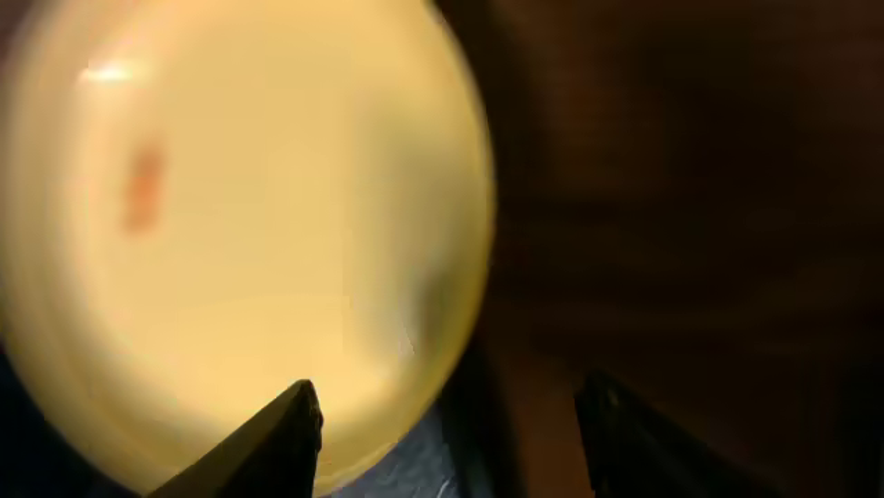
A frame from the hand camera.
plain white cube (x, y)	No plain white cube in view
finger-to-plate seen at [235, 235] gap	11.7 cm
